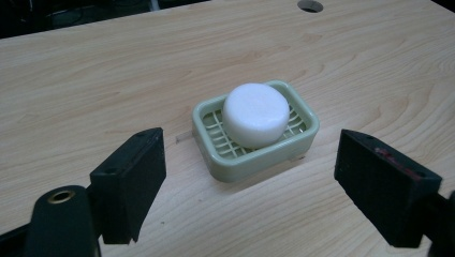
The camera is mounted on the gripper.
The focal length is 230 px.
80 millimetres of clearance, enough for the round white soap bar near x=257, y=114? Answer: yes
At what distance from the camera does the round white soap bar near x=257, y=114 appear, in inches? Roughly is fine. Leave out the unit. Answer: 9
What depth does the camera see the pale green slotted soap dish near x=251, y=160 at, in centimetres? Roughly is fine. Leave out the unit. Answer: 22
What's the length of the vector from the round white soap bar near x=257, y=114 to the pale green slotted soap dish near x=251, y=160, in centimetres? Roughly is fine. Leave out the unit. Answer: 4
